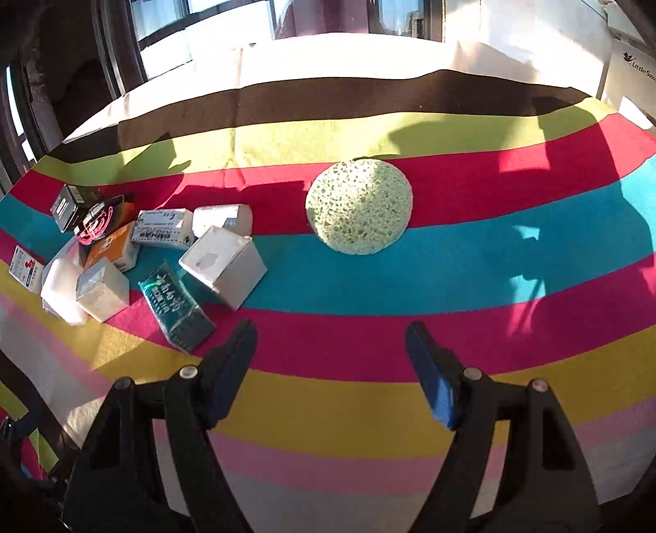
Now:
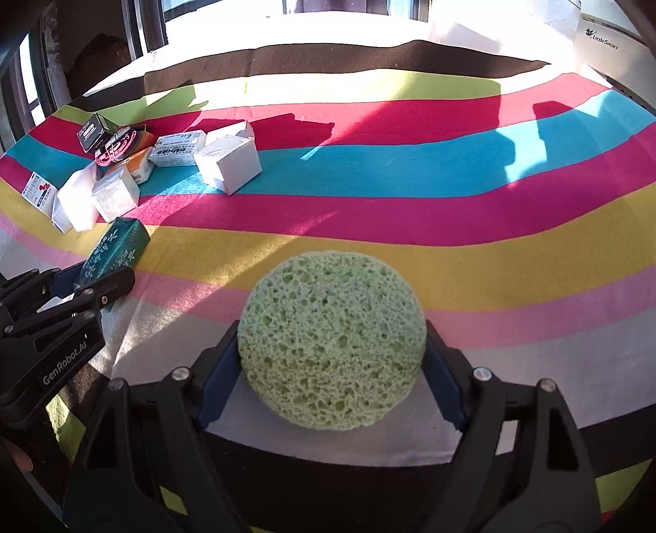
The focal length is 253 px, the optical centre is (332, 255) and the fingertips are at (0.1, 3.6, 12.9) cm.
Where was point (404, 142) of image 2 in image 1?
[436, 221]
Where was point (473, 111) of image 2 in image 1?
[517, 170]
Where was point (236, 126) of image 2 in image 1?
[226, 209]
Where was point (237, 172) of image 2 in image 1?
[239, 284]
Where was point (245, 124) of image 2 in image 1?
[237, 207]
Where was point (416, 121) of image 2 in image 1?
[451, 187]
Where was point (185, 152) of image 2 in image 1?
[170, 240]
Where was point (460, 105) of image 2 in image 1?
[498, 159]
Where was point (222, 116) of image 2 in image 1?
[208, 182]
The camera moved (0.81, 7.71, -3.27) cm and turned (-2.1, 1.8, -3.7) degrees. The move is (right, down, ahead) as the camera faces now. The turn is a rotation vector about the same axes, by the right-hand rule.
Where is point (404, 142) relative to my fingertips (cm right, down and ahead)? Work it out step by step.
Same point in image 1: (436, 221)
Lens distortion: too large to triangulate
Estimated depth ≈ 20.8 cm
Right of the camera ≈ 6.6 cm
Down from the camera ≈ -10.4 cm
From the fingertips = (right, down, depth) - fingertips = (6.6, -10.4, 20.8) - (0.1, 3.6, 12.9) = (6.5, -14.0, 7.9) cm
Between the fingers? no
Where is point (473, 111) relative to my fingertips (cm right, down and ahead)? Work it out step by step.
Same point in image 1: (517, 170)
Lens distortion: too large to triangulate
Estimated depth ≈ 19.0 cm
Right of the camera ≈ 13.8 cm
Down from the camera ≈ -14.1 cm
From the fingertips = (right, down, depth) - fingertips = (13.8, -14.1, 19.0) - (0.1, 3.6, 12.9) = (13.7, -17.7, 6.1) cm
Between the fingers? no
